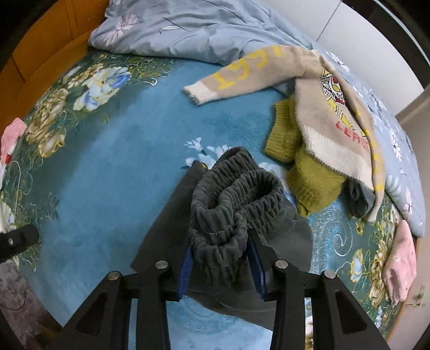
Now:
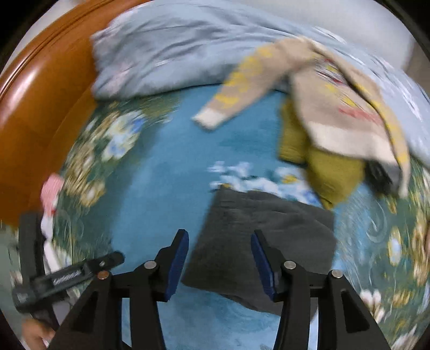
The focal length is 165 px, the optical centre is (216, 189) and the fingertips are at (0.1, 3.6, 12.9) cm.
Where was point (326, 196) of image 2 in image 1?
[304, 202]
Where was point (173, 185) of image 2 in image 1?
[141, 152]
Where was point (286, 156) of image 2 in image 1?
[272, 152]
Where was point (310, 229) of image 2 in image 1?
[289, 231]
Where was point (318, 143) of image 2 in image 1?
[310, 149]
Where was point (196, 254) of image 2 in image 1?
[151, 235]
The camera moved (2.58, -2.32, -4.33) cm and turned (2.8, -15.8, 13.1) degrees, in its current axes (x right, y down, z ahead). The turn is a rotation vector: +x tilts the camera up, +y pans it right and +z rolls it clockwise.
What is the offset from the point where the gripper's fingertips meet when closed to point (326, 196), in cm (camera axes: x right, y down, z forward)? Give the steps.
In image 1: (304, 202)
Lens distortion: too large to triangulate
Depth by eye ≈ 27.1 cm
Right of the camera ≈ 21.5 cm
Down from the camera ≈ 1.5 cm
Offset = (right, down, depth) - fingertips = (21.5, 1.5, 27.1) - (0.1, 3.6, 12.9) = (21.4, -2.1, 14.2) cm
Would the fingertips close on that exact spot? no
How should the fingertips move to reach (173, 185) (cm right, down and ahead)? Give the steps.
In image 1: (141, 152)
Lens distortion: too large to triangulate
Depth by eye ≈ 36.7 cm
Right of the camera ≈ -9.8 cm
Down from the camera ≈ -0.9 cm
Offset = (right, down, depth) - fingertips = (-9.8, -0.9, 36.7) - (0.1, 3.6, 12.9) = (-9.9, -4.5, 23.8) cm
Would the fingertips close on that exact spot? no
